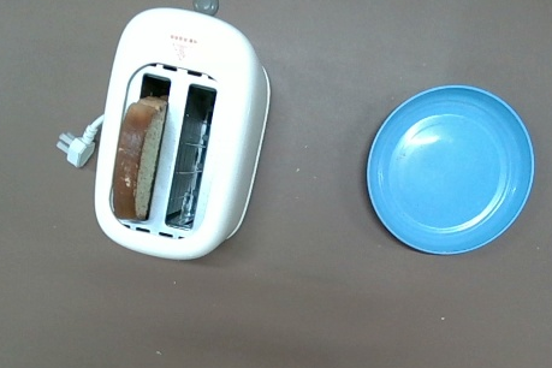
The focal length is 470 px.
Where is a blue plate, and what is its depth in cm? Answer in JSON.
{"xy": [450, 174], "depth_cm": 56.4}
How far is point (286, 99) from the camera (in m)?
0.561
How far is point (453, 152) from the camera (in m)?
0.559
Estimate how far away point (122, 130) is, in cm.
38.0
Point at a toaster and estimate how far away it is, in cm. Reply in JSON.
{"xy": [179, 57], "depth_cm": 40.0}
